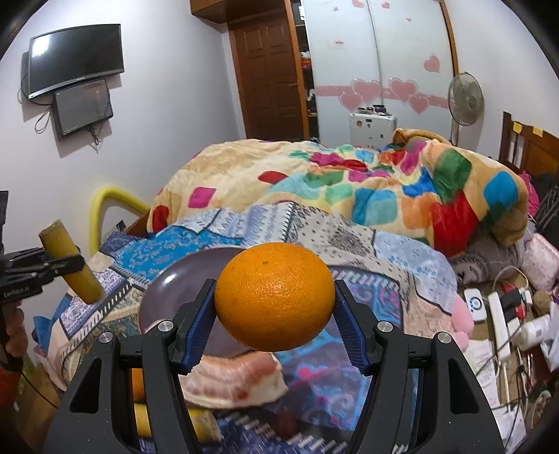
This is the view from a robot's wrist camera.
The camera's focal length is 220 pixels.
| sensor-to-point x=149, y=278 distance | 31.7 cm |
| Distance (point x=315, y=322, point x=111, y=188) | 144.8 cm |
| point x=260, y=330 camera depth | 8.5 cm |
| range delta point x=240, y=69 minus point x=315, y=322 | 205.2 cm |
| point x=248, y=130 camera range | 262.7 cm |
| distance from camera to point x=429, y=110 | 132.7 cm |
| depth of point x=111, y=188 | 105.9 cm |
